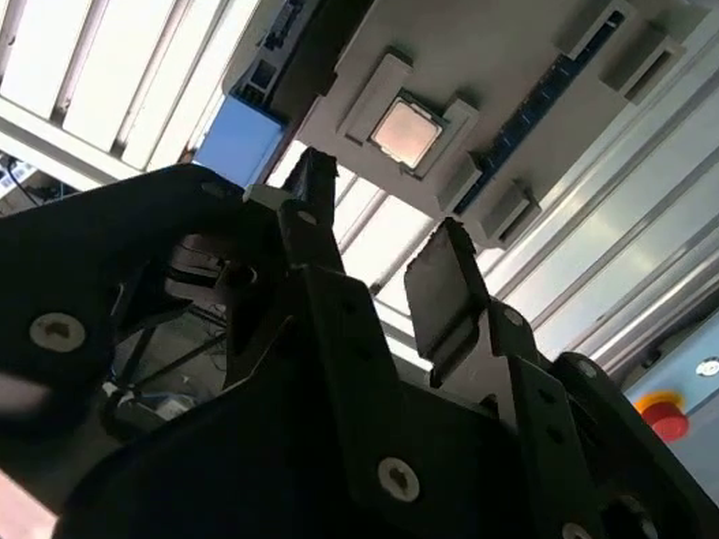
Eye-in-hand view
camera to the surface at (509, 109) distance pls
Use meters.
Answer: 0.317
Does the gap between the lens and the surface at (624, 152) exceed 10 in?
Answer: yes
